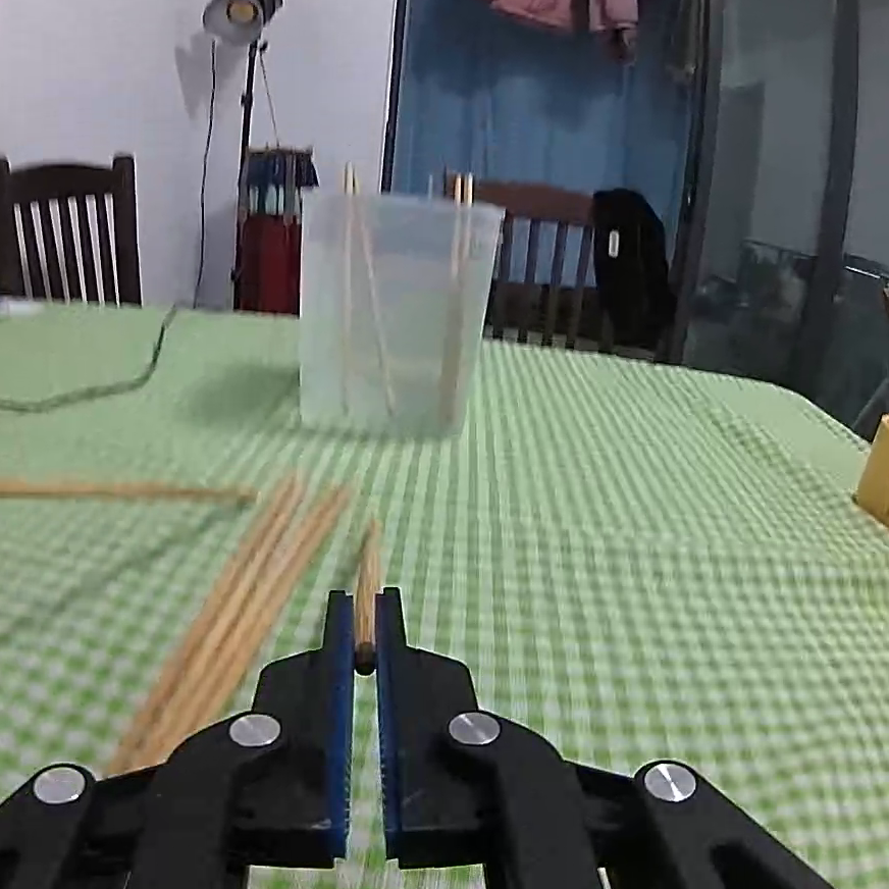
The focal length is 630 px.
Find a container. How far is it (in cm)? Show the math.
Position in the image: (395, 274)
Opposite edges: (301, 307), (482, 323)
Apparent size = √((482 − 301)² + (323 − 307)²) = 182 px
Real size ≈ 13.2 cm
Depth = focal length × real size ÷ apparent size = 630 × 13.2 ÷ 182 = 45.7 cm
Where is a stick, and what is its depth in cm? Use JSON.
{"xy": [258, 541], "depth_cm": 32.6}
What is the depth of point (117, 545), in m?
0.313
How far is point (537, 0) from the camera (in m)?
2.123
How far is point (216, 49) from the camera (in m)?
1.612
